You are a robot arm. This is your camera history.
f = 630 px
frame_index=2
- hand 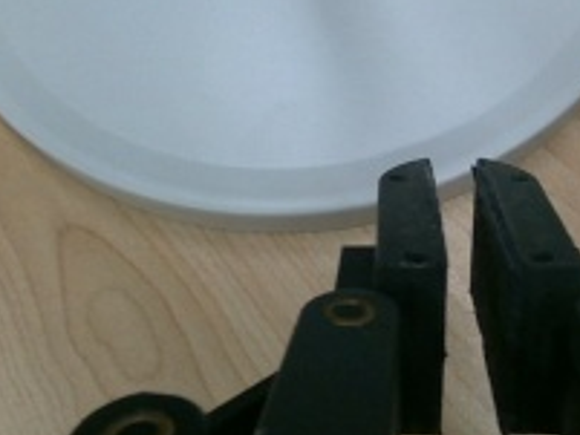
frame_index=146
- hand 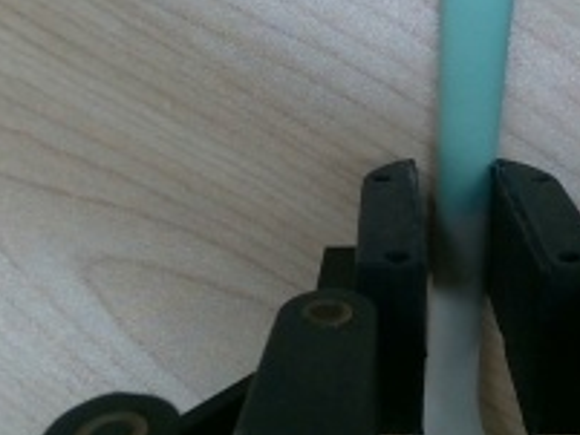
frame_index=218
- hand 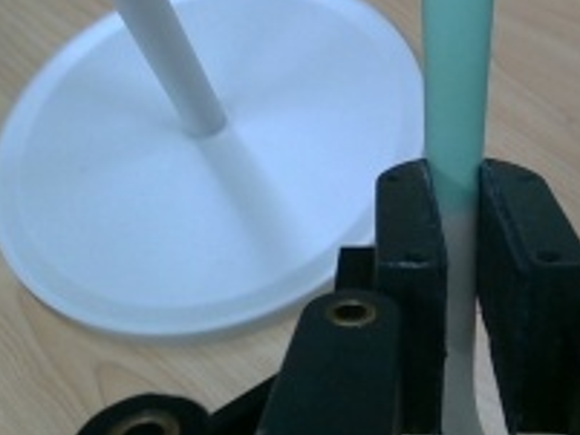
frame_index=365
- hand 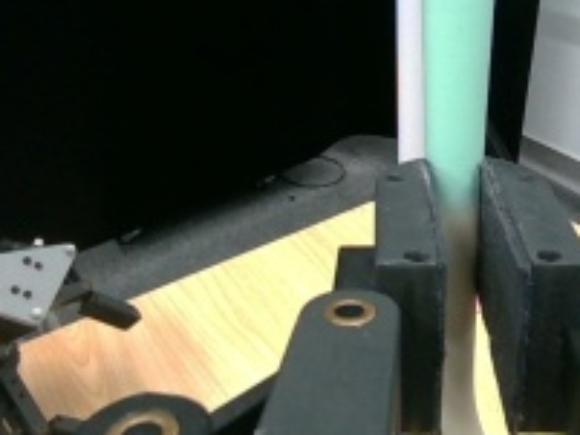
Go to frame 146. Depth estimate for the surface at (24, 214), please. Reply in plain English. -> Measured from the camera, the surface at (24, 214) is 12.3 centimeters away.
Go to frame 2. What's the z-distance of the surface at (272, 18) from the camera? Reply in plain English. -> In camera coordinates, the surface at (272, 18) has a depth of 16.5 centimeters.
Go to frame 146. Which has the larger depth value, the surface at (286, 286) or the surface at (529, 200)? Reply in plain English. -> In terms of distance to the camera, between the surface at (286, 286) and the surface at (529, 200) the larger belongs to the surface at (286, 286).
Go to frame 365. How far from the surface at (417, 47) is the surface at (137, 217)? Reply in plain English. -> Measured in 3D, the distance from the surface at (137, 217) to the surface at (417, 47) is 160.3 centimeters.
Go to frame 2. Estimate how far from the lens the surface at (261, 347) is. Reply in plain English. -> The distance between the lens and the surface at (261, 347) is 14.9 centimeters.
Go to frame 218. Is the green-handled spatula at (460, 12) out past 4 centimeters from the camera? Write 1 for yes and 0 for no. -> 1
